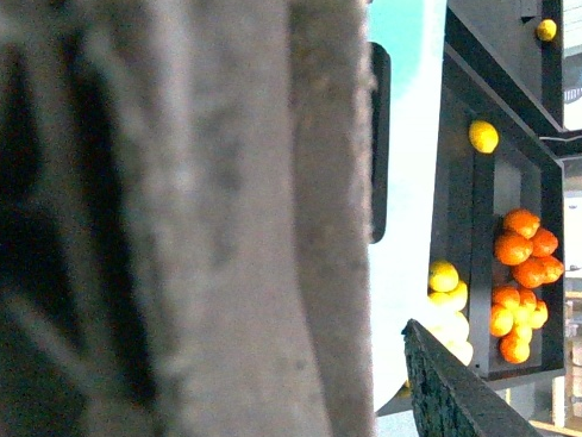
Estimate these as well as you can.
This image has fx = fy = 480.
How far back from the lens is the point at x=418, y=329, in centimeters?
Roughly 9.5 cm.
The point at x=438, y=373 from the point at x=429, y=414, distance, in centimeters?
Roughly 1.0 cm.
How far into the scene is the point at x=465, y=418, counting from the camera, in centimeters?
Roughly 7.1 cm.
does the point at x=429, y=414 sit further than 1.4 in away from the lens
Yes.
